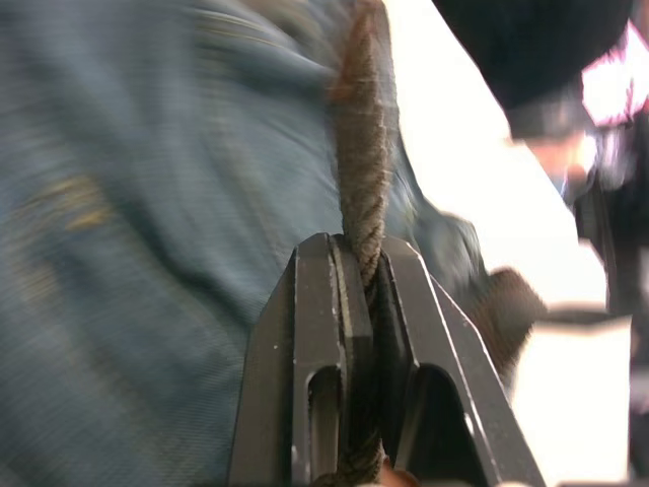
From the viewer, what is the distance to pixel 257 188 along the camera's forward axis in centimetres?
19.9

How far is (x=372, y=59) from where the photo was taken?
0.242 ft

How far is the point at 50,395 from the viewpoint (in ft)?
0.374

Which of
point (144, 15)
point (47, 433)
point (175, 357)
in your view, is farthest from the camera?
point (144, 15)

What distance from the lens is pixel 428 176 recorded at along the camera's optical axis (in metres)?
0.343

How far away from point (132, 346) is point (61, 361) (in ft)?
0.067

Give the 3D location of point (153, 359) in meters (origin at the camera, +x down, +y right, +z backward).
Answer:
(0.040, -0.057, -0.135)

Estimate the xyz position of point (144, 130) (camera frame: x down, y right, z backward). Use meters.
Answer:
(-0.047, -0.075, -0.168)

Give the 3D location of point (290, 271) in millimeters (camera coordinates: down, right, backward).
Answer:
(5, -6, -73)

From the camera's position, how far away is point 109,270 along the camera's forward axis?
13.7cm

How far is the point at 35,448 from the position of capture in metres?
0.110

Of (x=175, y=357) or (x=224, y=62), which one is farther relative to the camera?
(x=224, y=62)

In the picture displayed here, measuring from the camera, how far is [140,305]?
0.139 m

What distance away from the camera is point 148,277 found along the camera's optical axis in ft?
0.473

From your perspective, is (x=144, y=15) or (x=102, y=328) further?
(x=144, y=15)

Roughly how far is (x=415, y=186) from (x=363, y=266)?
0.255 m

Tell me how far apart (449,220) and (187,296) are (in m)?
0.213

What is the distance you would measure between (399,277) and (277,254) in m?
0.124

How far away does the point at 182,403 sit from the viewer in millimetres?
134

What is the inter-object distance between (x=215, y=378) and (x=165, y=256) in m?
0.050

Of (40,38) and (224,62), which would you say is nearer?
(40,38)

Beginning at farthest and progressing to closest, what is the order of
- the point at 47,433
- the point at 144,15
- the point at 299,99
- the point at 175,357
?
the point at 299,99
the point at 144,15
the point at 175,357
the point at 47,433

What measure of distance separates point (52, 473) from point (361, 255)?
109 millimetres
